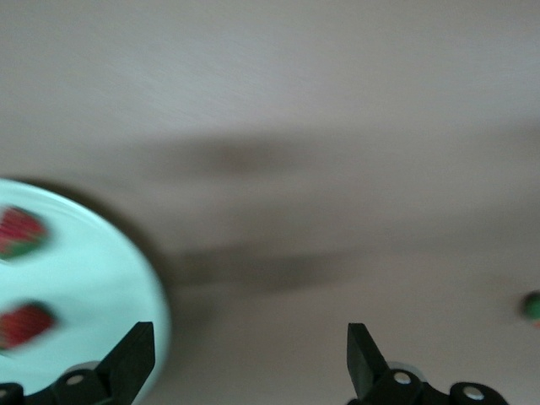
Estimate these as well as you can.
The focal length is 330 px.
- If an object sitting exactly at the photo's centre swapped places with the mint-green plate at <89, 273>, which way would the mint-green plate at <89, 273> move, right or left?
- Right
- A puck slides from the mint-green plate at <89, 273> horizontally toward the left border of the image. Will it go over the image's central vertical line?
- No
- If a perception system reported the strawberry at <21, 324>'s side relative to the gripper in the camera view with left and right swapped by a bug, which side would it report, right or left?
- Right
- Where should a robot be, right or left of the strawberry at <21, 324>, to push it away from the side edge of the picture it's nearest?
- Left
